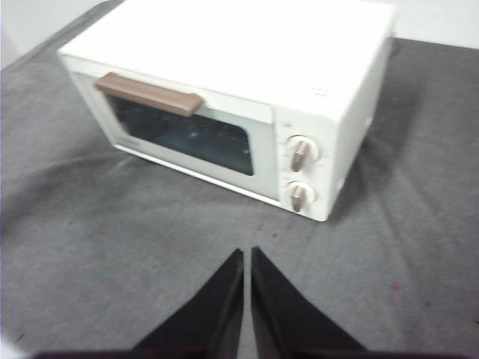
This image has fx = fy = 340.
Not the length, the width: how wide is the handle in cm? 2.4 centimetres
